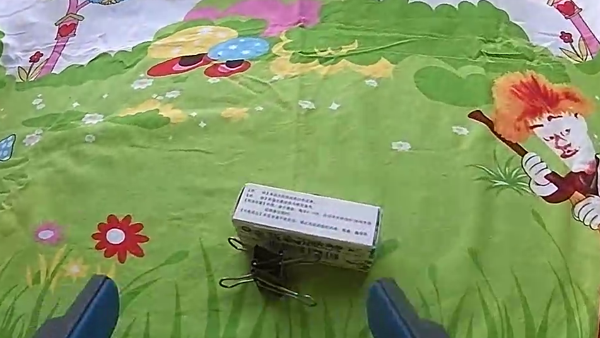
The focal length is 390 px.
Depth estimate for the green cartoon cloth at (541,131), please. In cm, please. 23.8
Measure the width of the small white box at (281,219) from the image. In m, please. 0.029
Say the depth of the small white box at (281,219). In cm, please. 18.9
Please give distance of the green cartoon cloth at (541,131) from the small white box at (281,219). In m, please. 0.226
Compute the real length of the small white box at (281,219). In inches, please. 2.8
